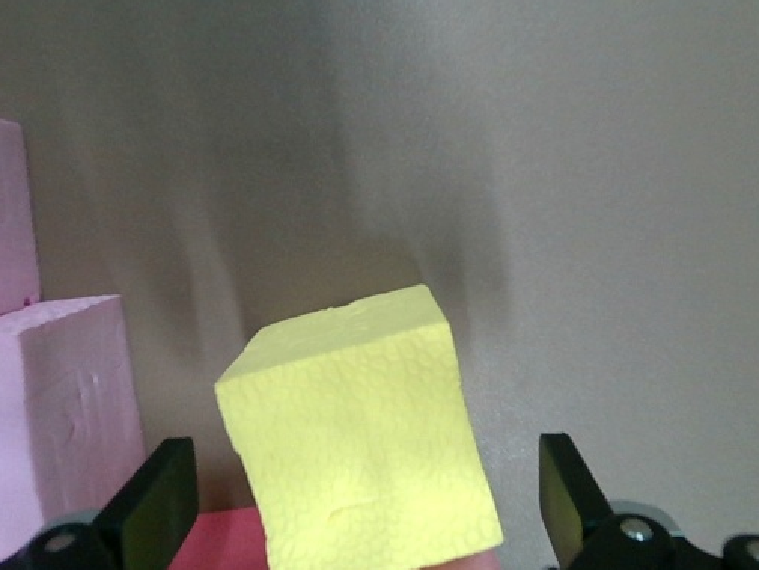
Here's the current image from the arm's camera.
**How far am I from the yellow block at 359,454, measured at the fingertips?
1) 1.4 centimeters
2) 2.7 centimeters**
2)

